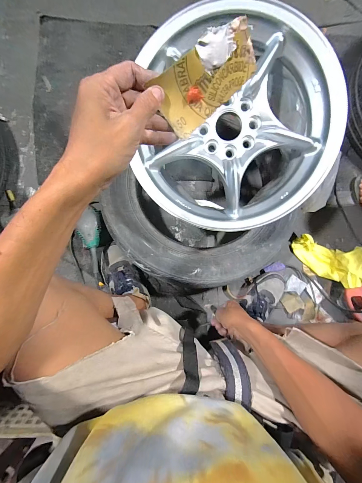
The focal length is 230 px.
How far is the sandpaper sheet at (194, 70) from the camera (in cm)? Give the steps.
Edges: (159, 110), (250, 31)
True size ≈ 12.8 cm
Size in pixels = sqrt((250 - 159)^2 + (110 - 31)^2) = 121 px
Depth = focal length * true size / size in pixels = 230 * 12.8 / 121 = 24.3 cm
